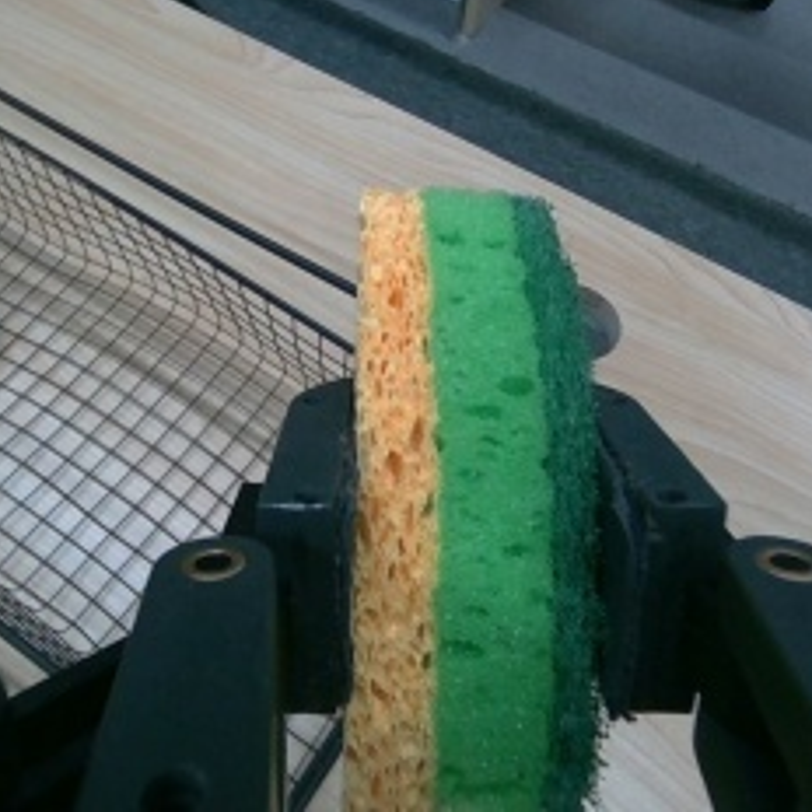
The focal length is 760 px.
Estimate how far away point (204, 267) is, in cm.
38.7
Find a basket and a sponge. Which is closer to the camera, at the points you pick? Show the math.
Basket: pixel (78, 467), depth ≈ 32.7 cm
Sponge: pixel (470, 719), depth ≈ 7.2 cm
Comparison: 7.2 < 32.7
Closer: sponge
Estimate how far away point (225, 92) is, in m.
0.46
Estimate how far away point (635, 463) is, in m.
0.08
